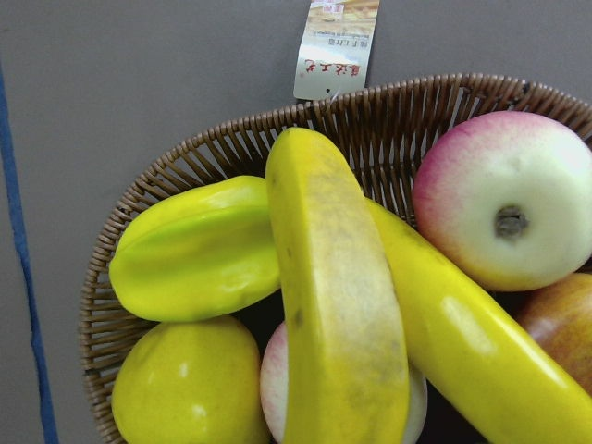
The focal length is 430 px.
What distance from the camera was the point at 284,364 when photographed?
185mm

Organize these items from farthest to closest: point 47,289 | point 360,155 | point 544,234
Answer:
point 47,289 > point 360,155 > point 544,234

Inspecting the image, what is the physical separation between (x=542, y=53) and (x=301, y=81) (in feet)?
0.47

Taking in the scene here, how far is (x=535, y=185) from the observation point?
16.8 centimetres

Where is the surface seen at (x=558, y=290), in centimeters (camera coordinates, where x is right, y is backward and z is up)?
(11.8, -19.4, -3.2)

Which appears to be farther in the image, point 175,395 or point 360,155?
point 360,155

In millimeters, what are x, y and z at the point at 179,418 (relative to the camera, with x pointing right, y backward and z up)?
(-51, -187, -87)

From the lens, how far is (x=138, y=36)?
287mm

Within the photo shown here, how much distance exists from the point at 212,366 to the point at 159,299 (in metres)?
0.04

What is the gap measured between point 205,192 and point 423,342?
4.84 inches

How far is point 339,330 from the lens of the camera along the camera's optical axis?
5.57 inches

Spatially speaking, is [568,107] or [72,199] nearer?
[568,107]

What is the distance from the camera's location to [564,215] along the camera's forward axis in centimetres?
16.7

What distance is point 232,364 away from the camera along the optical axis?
197mm

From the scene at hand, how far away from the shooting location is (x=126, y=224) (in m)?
0.24

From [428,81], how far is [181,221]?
13.9cm

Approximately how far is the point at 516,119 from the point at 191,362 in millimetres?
177

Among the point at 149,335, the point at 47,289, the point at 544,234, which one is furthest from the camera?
the point at 47,289

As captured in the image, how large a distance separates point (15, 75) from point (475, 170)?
1.013ft

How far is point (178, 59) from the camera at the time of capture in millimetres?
282

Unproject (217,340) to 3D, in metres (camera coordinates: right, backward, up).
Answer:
(-0.037, -0.200, -0.056)

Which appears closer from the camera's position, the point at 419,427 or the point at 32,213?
the point at 419,427

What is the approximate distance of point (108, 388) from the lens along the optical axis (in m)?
0.23
